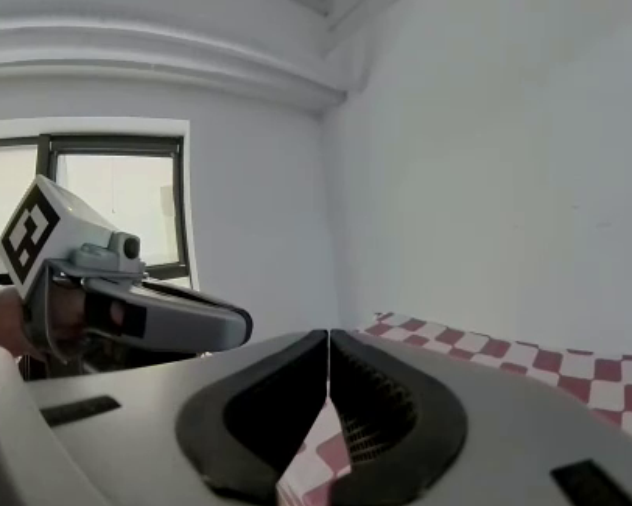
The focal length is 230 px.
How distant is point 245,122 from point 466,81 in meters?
1.373

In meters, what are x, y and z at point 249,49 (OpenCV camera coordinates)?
(-0.362, -1.034, 0.917)

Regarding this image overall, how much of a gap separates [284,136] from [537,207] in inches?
63.88

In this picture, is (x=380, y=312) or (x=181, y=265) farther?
(x=380, y=312)

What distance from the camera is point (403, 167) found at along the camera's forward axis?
4.200 feet

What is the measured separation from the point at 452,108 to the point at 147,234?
1989 mm

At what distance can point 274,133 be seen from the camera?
60.70 inches

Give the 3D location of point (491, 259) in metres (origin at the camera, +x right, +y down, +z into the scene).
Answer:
(0.857, 0.058, 0.998)

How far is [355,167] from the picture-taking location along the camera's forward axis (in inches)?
62.00

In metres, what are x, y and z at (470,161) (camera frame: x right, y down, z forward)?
(0.775, -0.436, 0.971)

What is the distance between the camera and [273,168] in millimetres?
1558

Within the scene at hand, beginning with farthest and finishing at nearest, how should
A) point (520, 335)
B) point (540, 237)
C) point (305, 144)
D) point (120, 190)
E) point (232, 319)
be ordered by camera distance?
point (305, 144) > point (120, 190) > point (520, 335) > point (540, 237) > point (232, 319)

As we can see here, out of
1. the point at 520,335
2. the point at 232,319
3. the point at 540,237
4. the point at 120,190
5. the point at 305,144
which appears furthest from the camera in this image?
the point at 305,144

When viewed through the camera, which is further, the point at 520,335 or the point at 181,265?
the point at 181,265

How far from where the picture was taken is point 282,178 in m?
1.608

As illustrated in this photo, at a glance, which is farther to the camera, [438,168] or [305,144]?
[305,144]

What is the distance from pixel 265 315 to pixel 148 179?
120.4 cm

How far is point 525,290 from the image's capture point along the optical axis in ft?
2.910

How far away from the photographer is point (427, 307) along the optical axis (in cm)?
133.8

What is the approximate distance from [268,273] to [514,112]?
1.669 meters

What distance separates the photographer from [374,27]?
117.4cm

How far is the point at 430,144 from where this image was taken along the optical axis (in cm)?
111.6

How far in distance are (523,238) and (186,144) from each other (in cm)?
194.5
